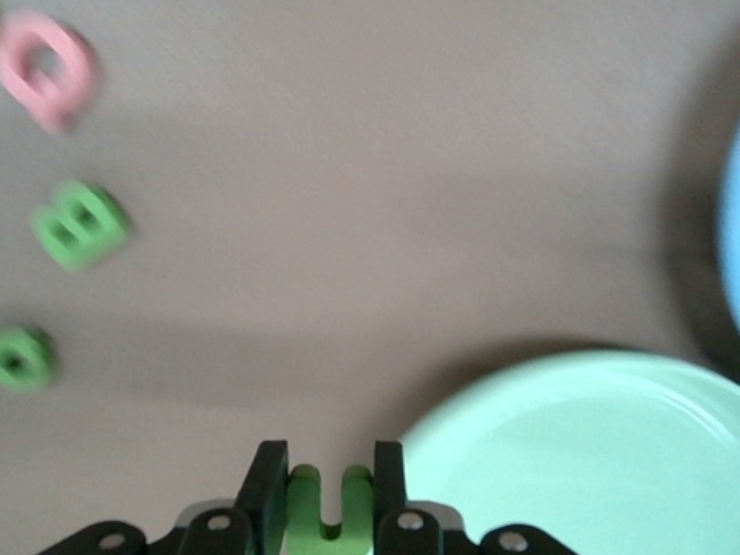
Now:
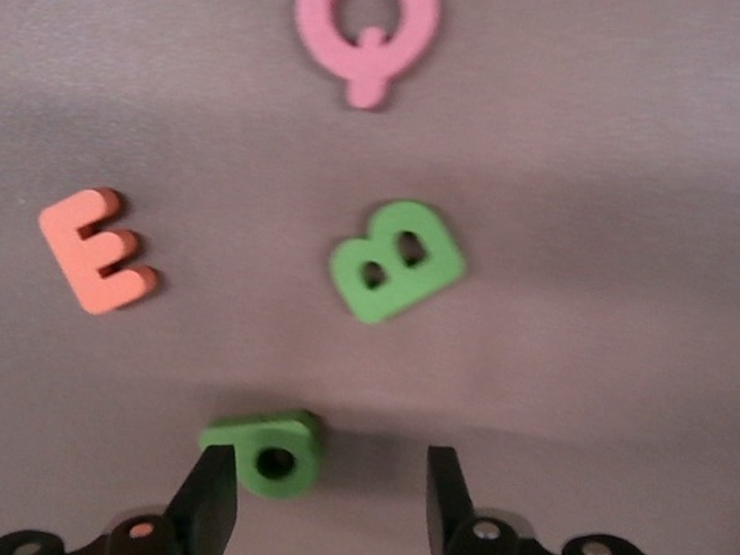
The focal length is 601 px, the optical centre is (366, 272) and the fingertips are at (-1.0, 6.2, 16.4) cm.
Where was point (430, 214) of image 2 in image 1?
[94, 194]
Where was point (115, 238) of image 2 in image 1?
out of view
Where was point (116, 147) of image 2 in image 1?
out of view
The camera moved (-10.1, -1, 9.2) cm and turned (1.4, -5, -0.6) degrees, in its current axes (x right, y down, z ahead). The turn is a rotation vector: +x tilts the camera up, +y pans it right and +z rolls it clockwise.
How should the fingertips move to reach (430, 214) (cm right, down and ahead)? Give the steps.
Same point in image 1: (94, 194)
Lens distortion: small
Without the rotation = (94, 194) rotated by (-1.4, 5, 0.6) degrees = (156, 209)
Shift in x = 156 - 430 = -274 px
Pixels from centre = 156 - 366 = -210 px
Depth = (focal length * move right - pixels from centre * move ahead) / shift = (601 * (-10.1) - (-210) * 9.2) / (-274) = (-6070.1 - (-1932)) / (-274) = -4138.1 / (-274) = 15.1 cm
Right of the camera = (x - centre x) * depth / focal length = (430 - 366) * 15.1 / 601 = 1.6 cm
Down from the camera = (y - centre y) * depth / focal length = (214 - 272) * 15.1 / 601 = -1.5 cm
Offset = (right, down, depth) - fingertips = (1.6, -1.5, 15.1) - (-1.0, 6.2, 16.4) = (2.6, -7.7, -1.3) cm
Is that point where the fingertips would close? no
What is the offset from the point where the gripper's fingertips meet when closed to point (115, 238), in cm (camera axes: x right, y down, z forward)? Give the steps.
Same point in image 1: out of view, so can't triangulate
Estimated depth ~ 15.9 cm
Right of the camera = (x - centre x) * depth / focal length = (115 - 366) * 15.9 / 601 = -6.6 cm
Down from the camera = (y - centre y) * depth / focal length = (238 - 272) * 15.9 / 601 = -0.9 cm
Offset = (right, down, depth) - fingertips = (-6.6, -0.9, 15.9) - (-1.0, 6.2, 16.4) = (-5.6, -7.1, -0.5) cm
Is that point where the fingertips would close? no
